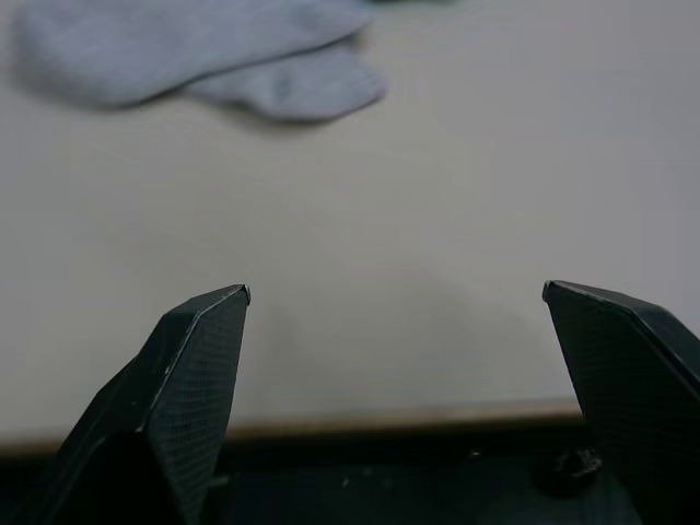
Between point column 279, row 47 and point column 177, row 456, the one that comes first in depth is point column 177, row 456.
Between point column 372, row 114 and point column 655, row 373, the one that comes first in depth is point column 655, row 373.
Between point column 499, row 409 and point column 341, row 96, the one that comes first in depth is point column 499, row 409.
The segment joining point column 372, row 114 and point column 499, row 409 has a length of 5.2 in.
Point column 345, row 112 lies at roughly 7.3 in from the camera.
